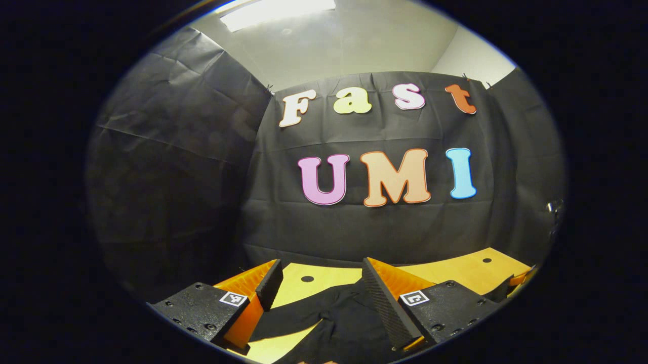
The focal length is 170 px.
The real-world distance between the point at (239,98) and the point at (237,117) is approximately 14.2 cm.
The z-distance from the camera to the point at (237,117) is 76.3 cm.
Relative to the point at (377,82), the point at (310,83) is further back by 21.2 cm.
The z-distance from the camera to the point at (271,112) is 105.1 cm.
